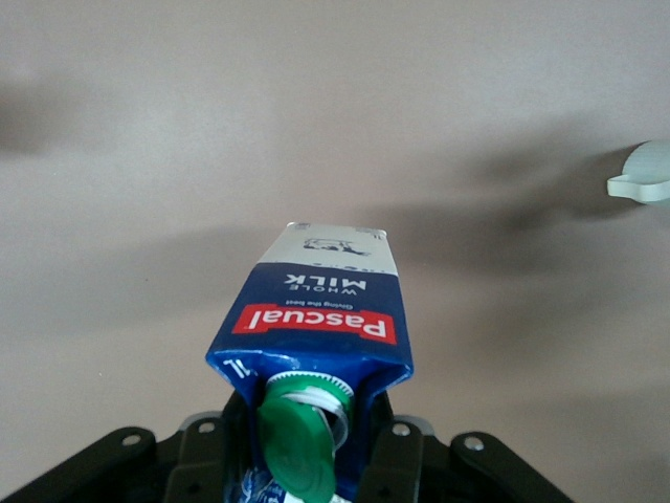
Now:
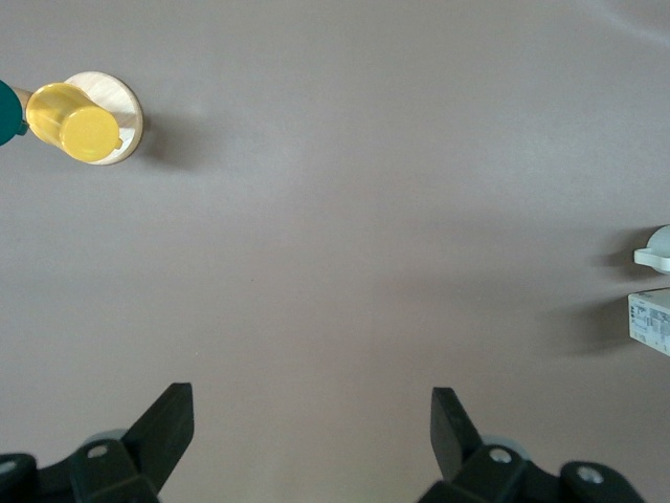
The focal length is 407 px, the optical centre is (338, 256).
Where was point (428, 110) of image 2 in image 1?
[325, 32]
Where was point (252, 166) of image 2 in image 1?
[114, 137]
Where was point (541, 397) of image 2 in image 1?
[513, 367]
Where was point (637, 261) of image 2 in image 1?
[611, 193]
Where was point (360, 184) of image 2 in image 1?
[255, 143]
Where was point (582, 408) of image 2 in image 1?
[561, 372]
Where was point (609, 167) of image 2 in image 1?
[567, 77]
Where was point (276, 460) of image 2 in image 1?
hidden
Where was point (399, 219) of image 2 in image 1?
[311, 180]
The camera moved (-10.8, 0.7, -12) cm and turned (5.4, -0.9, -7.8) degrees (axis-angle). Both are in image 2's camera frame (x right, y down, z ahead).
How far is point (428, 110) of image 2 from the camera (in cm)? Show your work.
Match in image 1: (325, 32)
Lens distortion: small
Without the rotation = (325, 32) rotated by (-5.4, 0.9, 7.8) degrees = (358, 80)
Parallax in x = 358 - 428 = -70 px
Pixels from centre = 358 - 338 = 20 px
Depth = (focal length · move right - pixels from centre · move ahead) / parallax = (407 · (-10.8) - 20 · (-12)) / (-70) = (-4395.6 - (-240)) / (-70) = -4155.6 / (-70) = 59.4 cm
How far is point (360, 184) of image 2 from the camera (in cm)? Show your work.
Match in image 1: (255, 143)
Lens distortion: small
Without the rotation = (255, 143) rotated by (-5.4, 0.9, 7.8) degrees = (277, 174)
Parallax in x = 277 - 360 = -83 px
Pixels from centre = 277 - 338 = -61 px
Depth = (focal length · move right - pixels from centre · move ahead) / parallax = (407 · (-10.8) - (-61) · (-12)) / (-83) = (-4395.6 - 732) / (-83) = -5127.6 / (-83) = 61.8 cm
